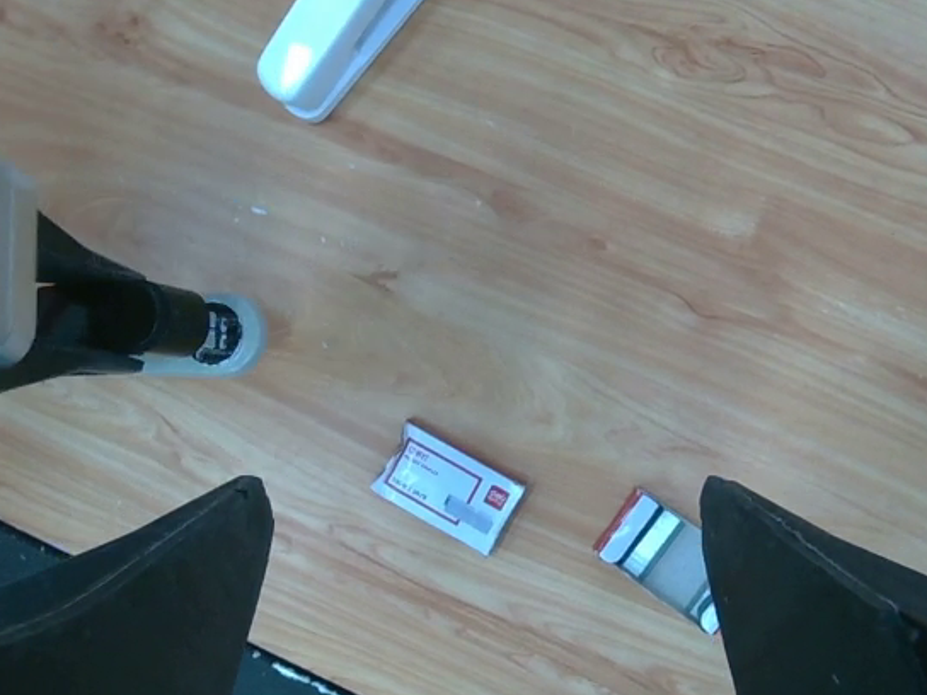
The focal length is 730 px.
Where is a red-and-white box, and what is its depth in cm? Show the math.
Pixel: (464, 496)
Opposite edges: (393, 458), (506, 520)
Size in pixels = sqrt((506 - 393)^2 + (520 - 458)^2) = 129 px
Real size ≈ 6.4 cm
Distance from the camera = focal length * real size / size in pixels = 730 * 6.4 / 129 = 36.2 cm
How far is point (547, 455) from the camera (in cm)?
36.6
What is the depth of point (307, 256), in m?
0.379
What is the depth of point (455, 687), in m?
0.373
